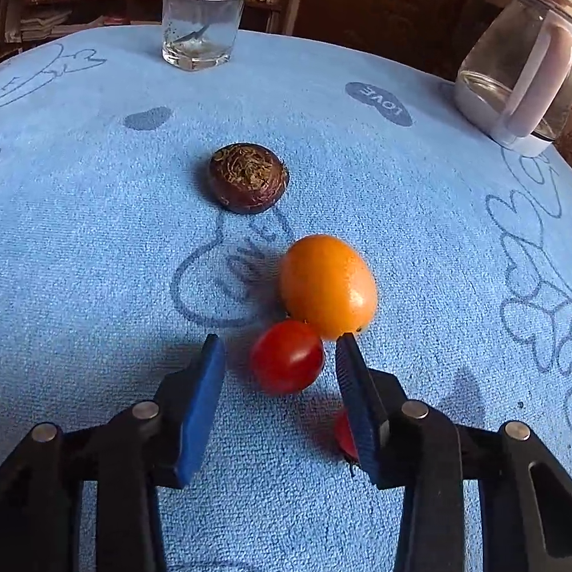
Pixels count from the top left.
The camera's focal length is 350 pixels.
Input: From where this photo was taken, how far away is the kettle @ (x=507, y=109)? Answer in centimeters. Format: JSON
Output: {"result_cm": 28.3}
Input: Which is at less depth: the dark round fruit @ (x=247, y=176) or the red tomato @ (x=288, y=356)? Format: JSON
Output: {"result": "red tomato"}
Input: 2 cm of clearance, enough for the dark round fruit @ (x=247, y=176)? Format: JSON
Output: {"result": false}
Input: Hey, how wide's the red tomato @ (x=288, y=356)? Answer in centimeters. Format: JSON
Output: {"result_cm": 2.6}
